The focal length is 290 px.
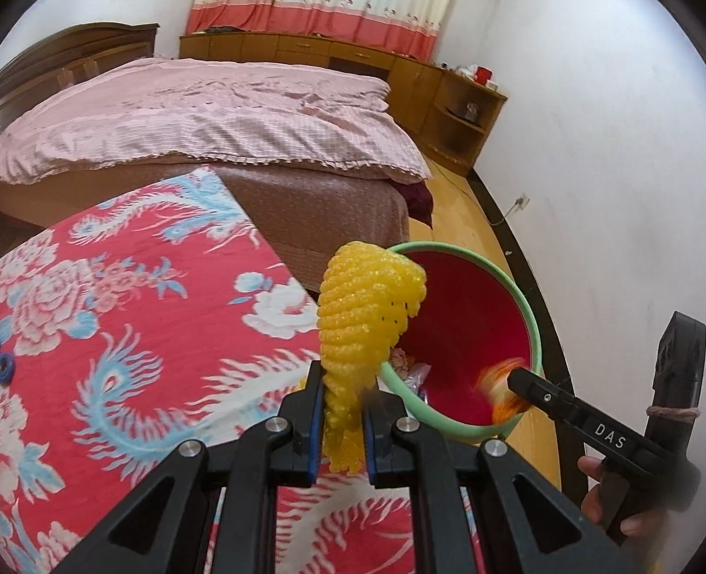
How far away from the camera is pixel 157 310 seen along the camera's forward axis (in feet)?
0.614

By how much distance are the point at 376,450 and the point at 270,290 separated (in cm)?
18.3

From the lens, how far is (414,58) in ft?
7.062

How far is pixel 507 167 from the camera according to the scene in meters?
1.556

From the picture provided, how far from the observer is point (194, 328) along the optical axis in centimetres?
18.7

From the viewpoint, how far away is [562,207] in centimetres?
105.9

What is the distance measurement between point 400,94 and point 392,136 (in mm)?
2154

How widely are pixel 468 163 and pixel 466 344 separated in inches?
83.47

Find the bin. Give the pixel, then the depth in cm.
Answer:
[533, 324], 30.8 cm

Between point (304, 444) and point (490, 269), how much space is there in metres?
0.351

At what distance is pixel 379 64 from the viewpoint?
2.092m

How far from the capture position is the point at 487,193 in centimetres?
177.1

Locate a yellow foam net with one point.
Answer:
(366,314)

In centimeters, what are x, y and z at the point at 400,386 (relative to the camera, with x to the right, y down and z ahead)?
(3.7, 7.6, 20.9)

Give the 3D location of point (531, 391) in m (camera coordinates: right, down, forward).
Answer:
(0.122, 0.069, 0.157)

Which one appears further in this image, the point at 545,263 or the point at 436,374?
the point at 545,263

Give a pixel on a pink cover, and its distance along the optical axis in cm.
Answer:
(209, 119), 55.7 cm

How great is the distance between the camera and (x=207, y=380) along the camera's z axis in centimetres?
16.6

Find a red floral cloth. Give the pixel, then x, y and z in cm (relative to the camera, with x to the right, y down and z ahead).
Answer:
[116,338], at (-17.9, 3.7, 16.0)

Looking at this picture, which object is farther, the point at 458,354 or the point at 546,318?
the point at 546,318
